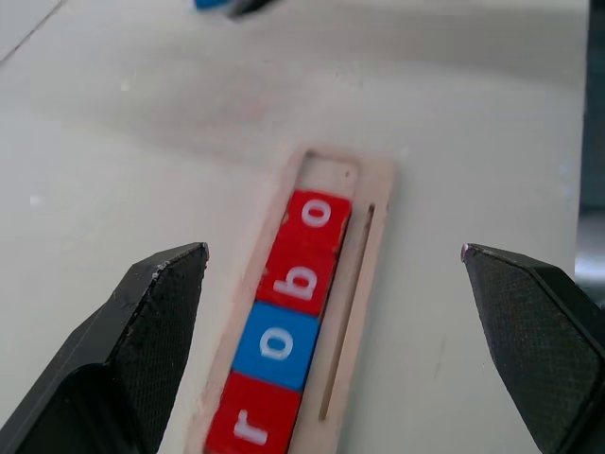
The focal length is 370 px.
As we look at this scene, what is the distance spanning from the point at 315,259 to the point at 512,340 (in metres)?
0.105

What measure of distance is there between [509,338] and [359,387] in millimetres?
93

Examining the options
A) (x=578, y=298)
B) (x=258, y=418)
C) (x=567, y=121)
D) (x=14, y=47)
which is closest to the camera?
(x=578, y=298)

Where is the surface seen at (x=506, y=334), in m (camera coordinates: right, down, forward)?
(0.045, 0.024, 0.082)

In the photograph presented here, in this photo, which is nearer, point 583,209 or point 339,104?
point 583,209

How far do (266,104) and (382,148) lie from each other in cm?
7.9

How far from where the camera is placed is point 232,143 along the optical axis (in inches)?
8.80

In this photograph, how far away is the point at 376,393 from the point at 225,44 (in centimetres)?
23.9

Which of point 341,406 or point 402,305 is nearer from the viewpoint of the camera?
point 341,406

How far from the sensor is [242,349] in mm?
159

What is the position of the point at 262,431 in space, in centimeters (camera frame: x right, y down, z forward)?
(-1.5, 8.0, 14.4)

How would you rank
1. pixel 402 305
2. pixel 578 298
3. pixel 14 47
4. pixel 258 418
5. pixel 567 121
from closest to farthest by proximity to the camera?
pixel 578 298 < pixel 258 418 < pixel 402 305 < pixel 567 121 < pixel 14 47

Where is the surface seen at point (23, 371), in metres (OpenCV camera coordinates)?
(-0.128, 0.066, 0.169)

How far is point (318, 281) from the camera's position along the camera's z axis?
0.172m

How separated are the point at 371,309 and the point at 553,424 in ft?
0.358

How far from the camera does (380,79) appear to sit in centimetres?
23.9

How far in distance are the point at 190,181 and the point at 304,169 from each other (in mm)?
65

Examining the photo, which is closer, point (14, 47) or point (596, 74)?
point (596, 74)

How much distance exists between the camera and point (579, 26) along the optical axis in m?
0.253

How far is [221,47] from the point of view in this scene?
258mm

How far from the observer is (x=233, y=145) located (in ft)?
0.731

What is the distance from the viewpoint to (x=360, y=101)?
0.762 feet

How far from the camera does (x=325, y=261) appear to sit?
176 mm
